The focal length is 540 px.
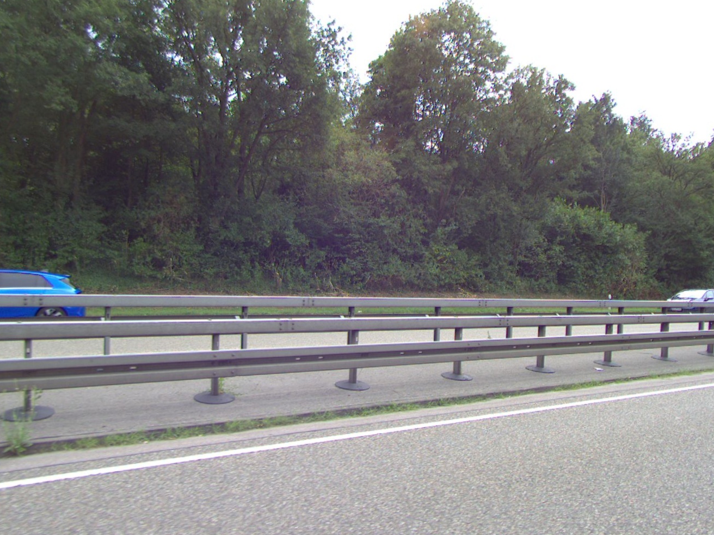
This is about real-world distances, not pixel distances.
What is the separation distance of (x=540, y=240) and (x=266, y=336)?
30.2m

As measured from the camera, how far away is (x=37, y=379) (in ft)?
16.9

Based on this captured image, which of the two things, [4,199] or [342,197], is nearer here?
[4,199]

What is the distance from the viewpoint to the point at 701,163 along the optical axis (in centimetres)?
4305

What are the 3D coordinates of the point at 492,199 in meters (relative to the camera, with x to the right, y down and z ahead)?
(8.68, -4.15, 35.03)

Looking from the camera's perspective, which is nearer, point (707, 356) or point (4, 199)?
point (707, 356)

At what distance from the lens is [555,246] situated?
3852 cm

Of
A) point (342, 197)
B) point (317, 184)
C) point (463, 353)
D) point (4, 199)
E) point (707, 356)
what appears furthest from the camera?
point (317, 184)

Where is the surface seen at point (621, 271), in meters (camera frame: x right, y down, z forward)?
(19.61, 0.34, 40.76)

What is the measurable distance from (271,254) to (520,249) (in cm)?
1833

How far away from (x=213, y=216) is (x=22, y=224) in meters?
8.13

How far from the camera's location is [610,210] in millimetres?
47569

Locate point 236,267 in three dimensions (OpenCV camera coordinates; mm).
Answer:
(-5772, -5, 25341)

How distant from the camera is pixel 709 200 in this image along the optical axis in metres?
46.3

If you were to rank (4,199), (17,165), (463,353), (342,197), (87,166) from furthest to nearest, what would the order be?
(342,197) → (87,166) → (17,165) → (4,199) → (463,353)

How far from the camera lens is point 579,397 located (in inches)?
295

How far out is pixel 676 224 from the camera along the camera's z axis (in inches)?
1735

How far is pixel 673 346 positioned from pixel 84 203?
21.7 metres

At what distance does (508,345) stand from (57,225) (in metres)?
19.0

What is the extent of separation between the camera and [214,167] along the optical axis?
24.3 metres

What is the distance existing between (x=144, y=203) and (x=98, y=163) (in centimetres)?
302

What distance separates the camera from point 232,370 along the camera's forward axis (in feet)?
20.6

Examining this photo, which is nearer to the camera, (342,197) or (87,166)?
(87,166)
